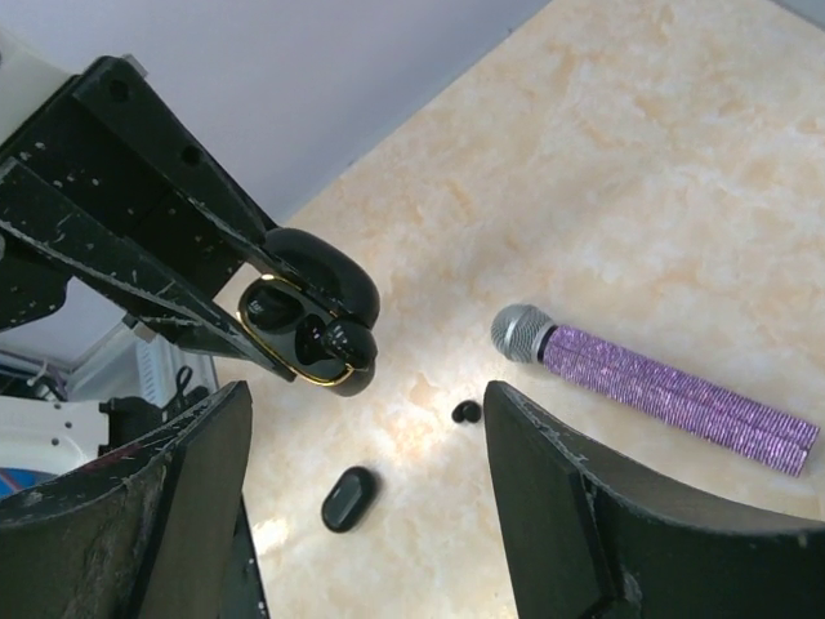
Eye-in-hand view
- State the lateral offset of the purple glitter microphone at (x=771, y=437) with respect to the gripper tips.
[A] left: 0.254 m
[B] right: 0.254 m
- [B] right: 0.254 m
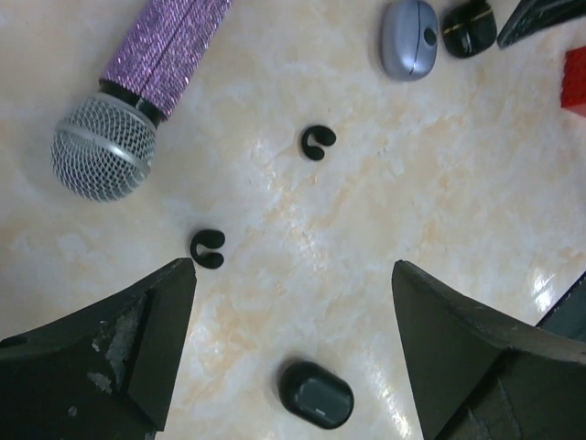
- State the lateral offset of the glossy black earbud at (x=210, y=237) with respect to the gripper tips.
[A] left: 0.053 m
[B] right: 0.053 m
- [A] left: 0.053 m
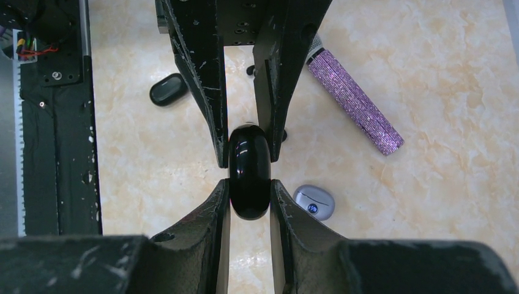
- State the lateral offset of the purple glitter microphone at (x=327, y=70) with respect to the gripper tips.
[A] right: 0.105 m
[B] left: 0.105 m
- [A] right: 0.105 m
